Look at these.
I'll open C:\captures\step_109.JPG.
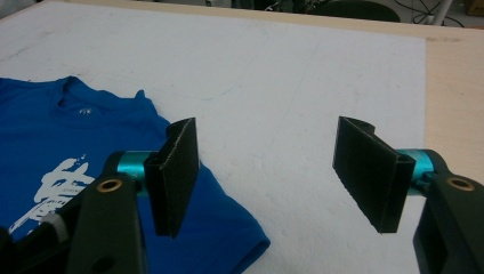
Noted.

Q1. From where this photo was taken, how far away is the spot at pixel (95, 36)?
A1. ~43.3 cm

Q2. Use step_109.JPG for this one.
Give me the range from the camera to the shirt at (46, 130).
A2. ~27.1 cm

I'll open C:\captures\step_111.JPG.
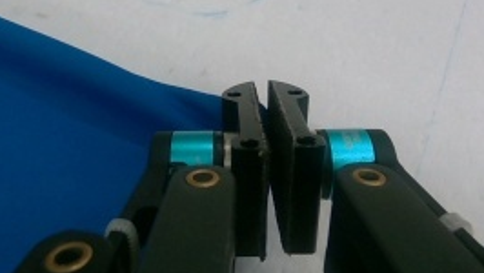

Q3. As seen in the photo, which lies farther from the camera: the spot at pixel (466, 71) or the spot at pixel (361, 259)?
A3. the spot at pixel (466, 71)

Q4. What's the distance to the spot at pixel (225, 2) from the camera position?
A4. ~16.2 cm

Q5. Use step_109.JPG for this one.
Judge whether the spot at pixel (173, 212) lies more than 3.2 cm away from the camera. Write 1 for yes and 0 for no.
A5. 1

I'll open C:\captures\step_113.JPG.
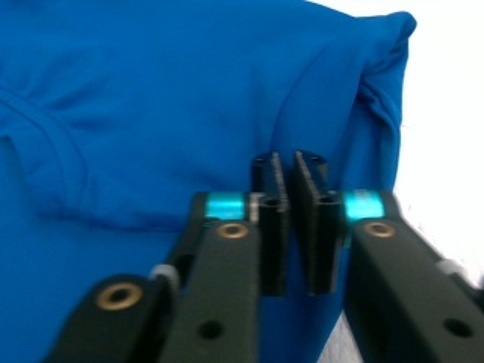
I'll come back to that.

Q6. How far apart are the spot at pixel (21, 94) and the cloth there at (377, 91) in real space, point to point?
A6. ~17.1 cm

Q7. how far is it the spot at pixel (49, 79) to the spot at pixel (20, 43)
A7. ~4.1 cm

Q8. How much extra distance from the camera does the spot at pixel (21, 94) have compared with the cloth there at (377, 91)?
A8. ~5.7 cm

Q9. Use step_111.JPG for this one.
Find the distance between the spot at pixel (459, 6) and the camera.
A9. ~15.7 cm

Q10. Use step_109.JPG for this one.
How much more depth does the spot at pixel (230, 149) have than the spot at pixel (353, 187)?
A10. ~13.5 cm

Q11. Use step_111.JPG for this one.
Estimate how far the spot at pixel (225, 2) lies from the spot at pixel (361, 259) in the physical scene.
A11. ~12.5 cm

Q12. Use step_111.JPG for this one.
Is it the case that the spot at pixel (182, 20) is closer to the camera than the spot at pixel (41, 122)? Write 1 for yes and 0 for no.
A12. 0

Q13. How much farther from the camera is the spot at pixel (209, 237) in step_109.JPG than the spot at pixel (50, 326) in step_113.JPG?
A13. 6.5 cm

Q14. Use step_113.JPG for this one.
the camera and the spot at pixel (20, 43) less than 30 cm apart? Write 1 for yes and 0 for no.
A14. 1

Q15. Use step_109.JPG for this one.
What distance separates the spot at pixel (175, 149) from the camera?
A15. ~8.2 cm

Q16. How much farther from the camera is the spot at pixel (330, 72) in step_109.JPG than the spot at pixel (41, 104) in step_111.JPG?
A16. 15.2 cm

